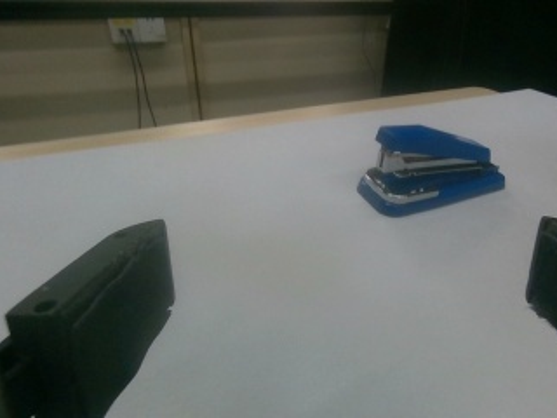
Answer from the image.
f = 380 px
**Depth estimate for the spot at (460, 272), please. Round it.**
Close to 0.24 m.

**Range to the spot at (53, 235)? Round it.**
0.28 m.

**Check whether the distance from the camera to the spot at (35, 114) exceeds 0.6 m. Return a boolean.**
True

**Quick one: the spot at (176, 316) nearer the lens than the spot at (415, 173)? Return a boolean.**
True

